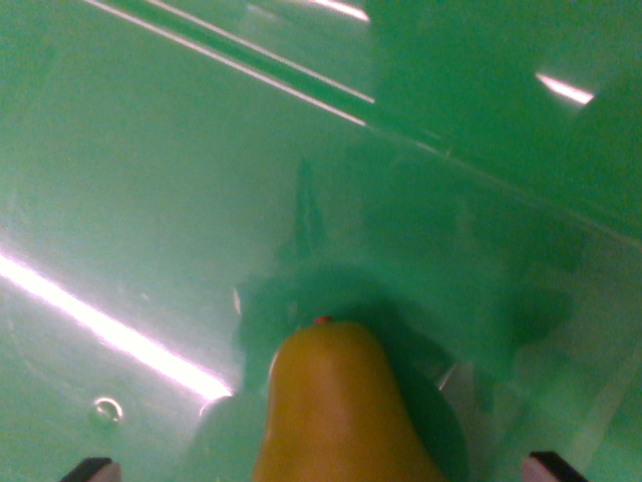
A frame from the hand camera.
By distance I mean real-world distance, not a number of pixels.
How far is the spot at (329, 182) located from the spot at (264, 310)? 1.7 inches
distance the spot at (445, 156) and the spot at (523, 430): 3.2 inches
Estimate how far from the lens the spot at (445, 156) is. 6.7 inches
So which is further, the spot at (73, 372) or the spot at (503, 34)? the spot at (73, 372)
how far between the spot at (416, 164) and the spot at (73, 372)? 4.9 inches
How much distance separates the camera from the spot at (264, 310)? 7.2 inches
